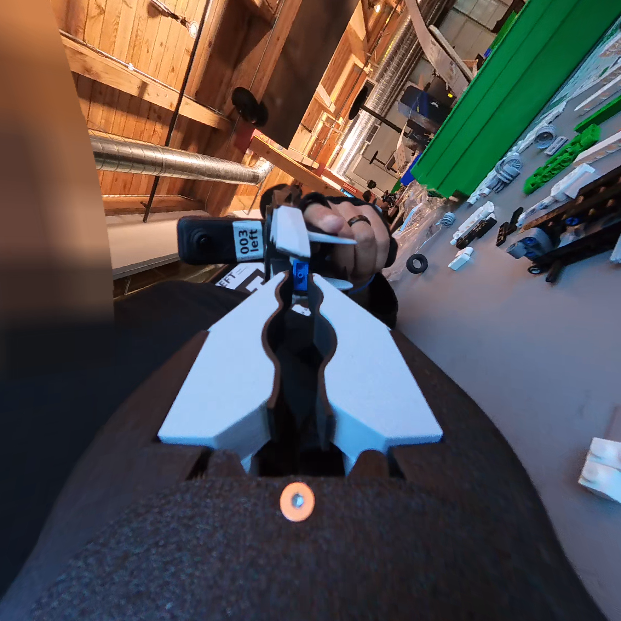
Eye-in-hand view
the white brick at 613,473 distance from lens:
8.7 centimeters
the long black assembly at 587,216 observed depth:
14.8 centimeters
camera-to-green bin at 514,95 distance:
39.9 centimeters
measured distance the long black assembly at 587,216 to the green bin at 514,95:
38.3 centimeters
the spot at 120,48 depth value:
233.6 centimeters
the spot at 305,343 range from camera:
41.9 centimeters
